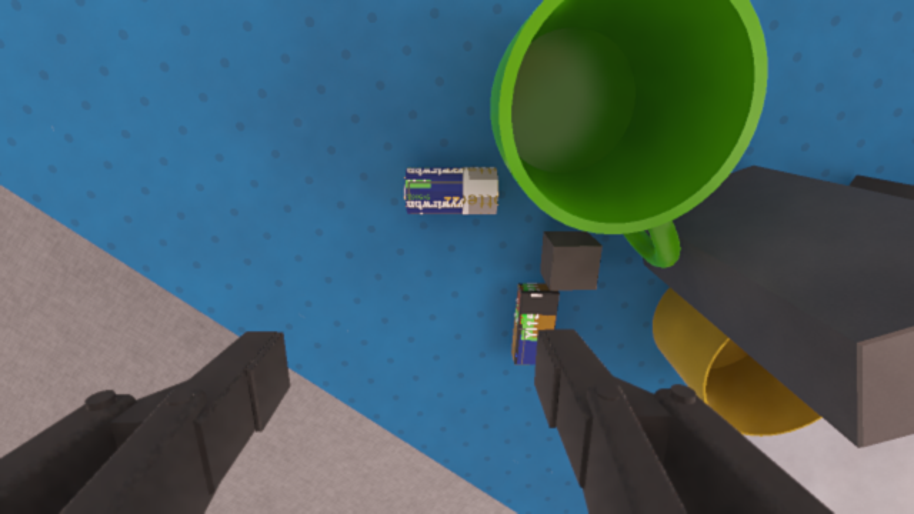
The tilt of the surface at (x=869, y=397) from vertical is 88°.
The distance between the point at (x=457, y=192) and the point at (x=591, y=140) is 8.1 cm.
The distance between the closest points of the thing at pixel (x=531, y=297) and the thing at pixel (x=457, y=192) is 5.3 cm.
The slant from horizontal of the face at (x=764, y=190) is 90°.
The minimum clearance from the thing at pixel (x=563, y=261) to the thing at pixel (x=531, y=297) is 0.8 cm.
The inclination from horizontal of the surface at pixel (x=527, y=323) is 1°.
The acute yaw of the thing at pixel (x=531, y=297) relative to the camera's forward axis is 4°.
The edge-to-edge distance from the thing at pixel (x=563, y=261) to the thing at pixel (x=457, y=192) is 3.6 cm.
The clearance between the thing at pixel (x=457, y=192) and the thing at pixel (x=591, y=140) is 0.8 cm.
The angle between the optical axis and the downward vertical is 21°.
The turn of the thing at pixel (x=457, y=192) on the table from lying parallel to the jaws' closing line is 0°.
